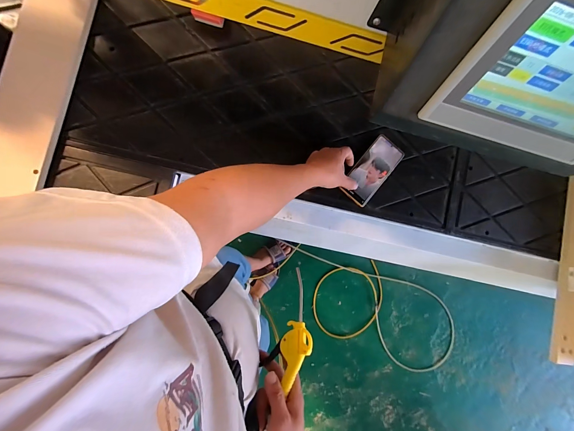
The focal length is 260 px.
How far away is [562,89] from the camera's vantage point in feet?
0.787

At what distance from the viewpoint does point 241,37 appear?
598mm

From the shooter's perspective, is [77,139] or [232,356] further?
[77,139]

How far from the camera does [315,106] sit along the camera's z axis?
60.8 cm

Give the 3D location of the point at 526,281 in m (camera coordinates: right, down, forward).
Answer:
(0.663, 0.183, 0.731)

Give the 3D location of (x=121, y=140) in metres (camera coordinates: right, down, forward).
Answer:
(-0.346, -0.156, 0.549)

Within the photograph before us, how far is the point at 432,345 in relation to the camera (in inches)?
59.83

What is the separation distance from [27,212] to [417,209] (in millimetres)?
658

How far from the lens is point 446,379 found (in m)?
1.518

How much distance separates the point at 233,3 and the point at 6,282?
1.252ft

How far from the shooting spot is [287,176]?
15.79 inches

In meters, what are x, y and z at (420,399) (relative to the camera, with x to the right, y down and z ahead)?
(0.757, 1.046, 1.497)

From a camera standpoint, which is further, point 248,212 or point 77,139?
point 77,139

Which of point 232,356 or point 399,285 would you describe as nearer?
point 232,356

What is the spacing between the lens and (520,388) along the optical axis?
61.78 inches

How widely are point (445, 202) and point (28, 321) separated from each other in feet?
2.359

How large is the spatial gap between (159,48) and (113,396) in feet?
2.149

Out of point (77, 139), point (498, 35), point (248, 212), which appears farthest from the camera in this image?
point (77, 139)

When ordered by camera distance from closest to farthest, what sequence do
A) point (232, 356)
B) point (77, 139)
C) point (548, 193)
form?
point (232, 356), point (77, 139), point (548, 193)

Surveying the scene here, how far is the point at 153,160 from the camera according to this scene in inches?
22.04

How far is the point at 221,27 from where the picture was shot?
0.592m

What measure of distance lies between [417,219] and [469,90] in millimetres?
414

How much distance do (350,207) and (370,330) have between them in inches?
44.54
